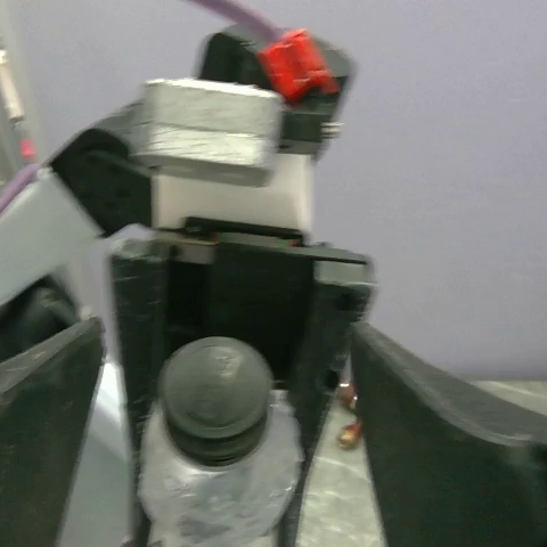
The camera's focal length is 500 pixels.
Operator: is the small bottle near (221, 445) within 6 cm of the gripper fingertips, measured straight-line? Format: JSON
Robot: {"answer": true}
Operator: Does the black cap near (214, 378) lie within 1 cm of the gripper's fingertips in a direct line? Format: JSON
Robot: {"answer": false}
